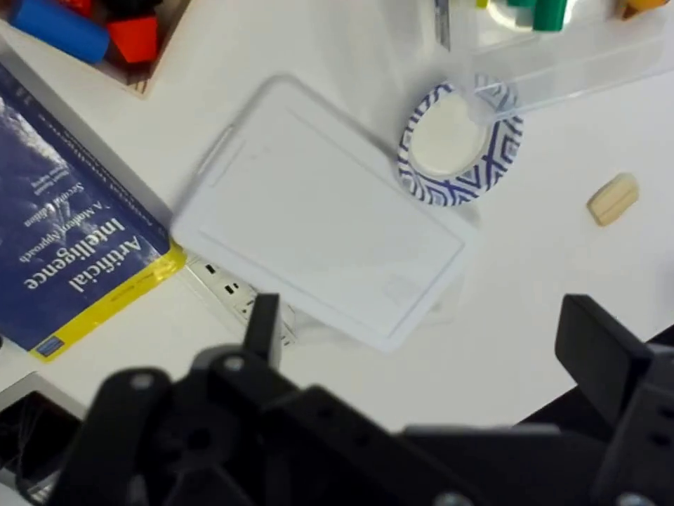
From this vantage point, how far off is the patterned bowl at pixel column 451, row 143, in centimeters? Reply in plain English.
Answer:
The estimated depth of the patterned bowl at pixel column 451, row 143 from the camera is 60.9 centimeters.
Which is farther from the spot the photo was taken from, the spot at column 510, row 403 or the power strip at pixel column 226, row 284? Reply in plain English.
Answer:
Of the spot at column 510, row 403 and the power strip at pixel column 226, row 284, the camera is farther from the spot at column 510, row 403.
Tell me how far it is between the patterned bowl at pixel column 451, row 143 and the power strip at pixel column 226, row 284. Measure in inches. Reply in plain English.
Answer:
Going straight from the patterned bowl at pixel column 451, row 143 to the power strip at pixel column 226, row 284 covers 12.4 inches.
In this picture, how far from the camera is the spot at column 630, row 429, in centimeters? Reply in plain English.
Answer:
The range from the camera to the spot at column 630, row 429 is 8.9 centimeters.
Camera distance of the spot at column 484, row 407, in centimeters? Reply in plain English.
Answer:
The spot at column 484, row 407 sits 93.8 centimeters from the camera.
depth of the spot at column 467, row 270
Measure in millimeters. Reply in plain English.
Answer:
In camera coordinates, the spot at column 467, row 270 has a depth of 737 millimeters.
